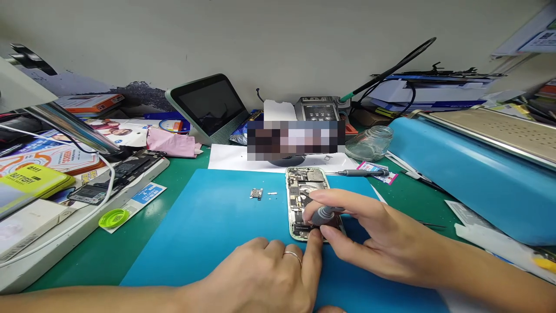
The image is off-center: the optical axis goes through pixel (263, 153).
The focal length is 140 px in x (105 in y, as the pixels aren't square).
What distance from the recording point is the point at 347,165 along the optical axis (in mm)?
281

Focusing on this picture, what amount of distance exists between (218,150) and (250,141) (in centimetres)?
11.9

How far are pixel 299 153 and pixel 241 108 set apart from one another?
232 millimetres

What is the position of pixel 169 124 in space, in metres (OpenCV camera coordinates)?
(-0.246, -0.100, 0.360)

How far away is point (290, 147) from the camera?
27.4 cm

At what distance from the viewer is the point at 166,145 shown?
0.291m

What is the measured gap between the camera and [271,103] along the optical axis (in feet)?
1.162

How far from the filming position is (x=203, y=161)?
0.297 m

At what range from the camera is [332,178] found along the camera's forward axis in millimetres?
252

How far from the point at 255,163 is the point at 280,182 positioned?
0.239 feet

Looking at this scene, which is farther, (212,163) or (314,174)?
(212,163)

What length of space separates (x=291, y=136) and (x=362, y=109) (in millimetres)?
304

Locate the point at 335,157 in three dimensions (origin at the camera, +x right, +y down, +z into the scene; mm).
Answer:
(160, 14, 303)

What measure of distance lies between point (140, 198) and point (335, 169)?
357 millimetres

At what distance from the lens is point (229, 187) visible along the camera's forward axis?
0.240m

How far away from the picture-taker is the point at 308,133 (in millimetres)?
276

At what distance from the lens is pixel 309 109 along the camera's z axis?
0.295 m

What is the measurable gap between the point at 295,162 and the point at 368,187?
5.32 inches

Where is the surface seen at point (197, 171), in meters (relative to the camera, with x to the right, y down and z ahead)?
(-0.130, 0.049, 0.273)
